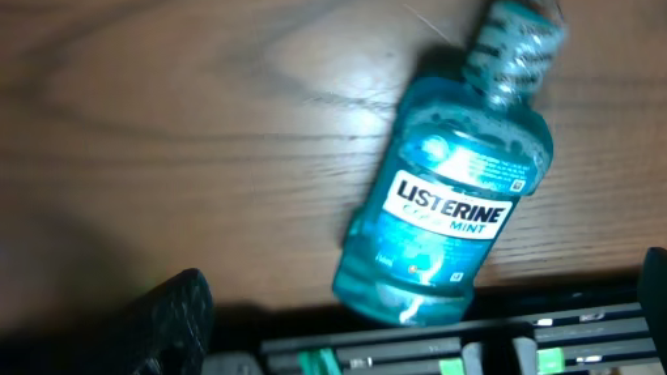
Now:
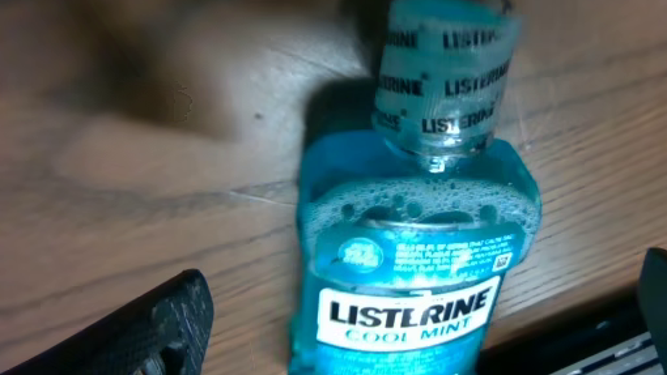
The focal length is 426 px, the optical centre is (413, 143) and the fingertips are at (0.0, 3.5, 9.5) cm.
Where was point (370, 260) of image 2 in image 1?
[438, 152]
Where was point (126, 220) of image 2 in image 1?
[287, 99]
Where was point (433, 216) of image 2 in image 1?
[484, 134]
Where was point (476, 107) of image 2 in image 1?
[528, 74]
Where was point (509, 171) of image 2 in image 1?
[536, 125]
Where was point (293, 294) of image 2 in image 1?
[366, 188]
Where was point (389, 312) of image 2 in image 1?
[436, 198]
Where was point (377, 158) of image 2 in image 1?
[459, 93]
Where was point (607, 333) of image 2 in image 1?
[578, 301]
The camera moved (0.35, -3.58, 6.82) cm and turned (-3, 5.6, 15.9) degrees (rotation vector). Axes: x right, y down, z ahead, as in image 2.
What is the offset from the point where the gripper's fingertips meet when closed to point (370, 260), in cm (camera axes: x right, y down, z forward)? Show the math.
Match in image 1: (438, 152)
Lens distortion: small
Without the rotation = (438, 152) rotated by (3, -5.6, -15.9) degrees = (395, 129)
Shift in y = 129 − 260 = -131 px
Pixels from centre = 129 − 143 = -14 px
Depth = (focal length × move down − pixels from centre × move ahead) / shift = (426 × (-3.58) − (-14) × 6.82) / (-131) = (-1525.08 − (-95.48)) / (-131) = -1429.6 / (-131) = 10.9 cm
Right of the camera = (x − centre x) × depth / focal length = (370 − 413) × 10.9 / 426 = -1.1 cm
Down from the camera = (y − centre y) × depth / focal length = (260 − 143) × 10.9 / 426 = 3.0 cm
From the fingertips = (right, down, depth) − fingertips = (-1.1, 3.0, 10.9) − (0.0, 3.5, 9.5) = (-1.1, -0.5, 1.4) cm
Would closing now pinch that exact spot? maybe
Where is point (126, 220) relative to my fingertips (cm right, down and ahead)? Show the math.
Match in image 1: (287, 99)
Lens distortion: small
Without the rotation = (287, 99) rotated by (3, -5.6, -15.9) degrees = (229, 118)
Shift in x = 229 − 126 = 103 px
Pixels from centre = 229 − 413 = -184 px
Depth = (focal length × move right − pixels from centre × move ahead) / shift = (426 × 0.35 − (-184) × 6.82) / 103 = (149.1 − (-1254.88)) / 103 = 1403.98 / 103 = 13.6 cm
Right of the camera = (x − centre x) × depth / focal length = (126 − 413) × 13.6 / 426 = -9.2 cm
Down from the camera = (y − centre y) × depth / focal length = (220 − 143) × 13.6 / 426 = 2.5 cm
From the fingertips = (right, down, depth) − fingertips = (-9.2, 2.5, 13.6) − (0.0, 3.5, 9.5) = (-9.2, -1.0, 4.1) cm
Would closing now pinch that exact spot? no
